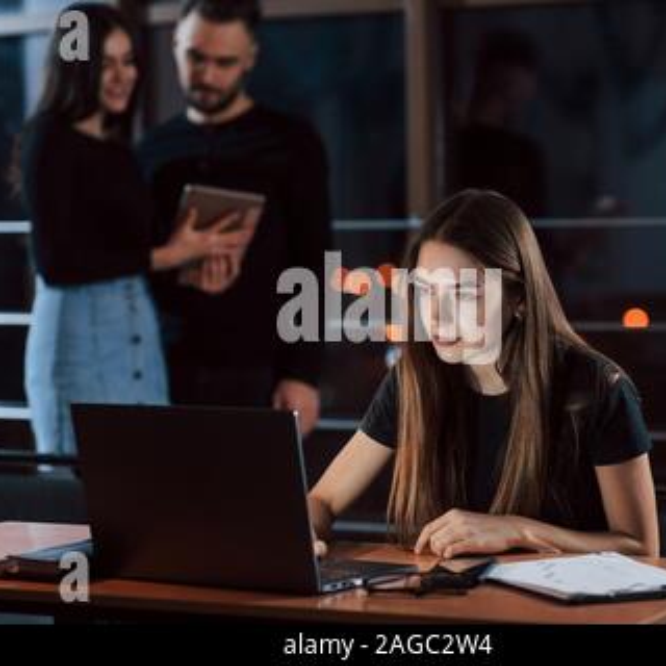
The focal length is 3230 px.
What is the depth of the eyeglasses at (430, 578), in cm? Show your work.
Opposite edges: (364, 583), (485, 572)
Physical span: about 16.7 cm
Span in pixels = sqrt((485 - 364)^2 + (583 - 572)^2) = 121 px
Distance from the camera = focal length * physical span / span in pixels = 3230 * 16.7 / 121 = 445.8 cm
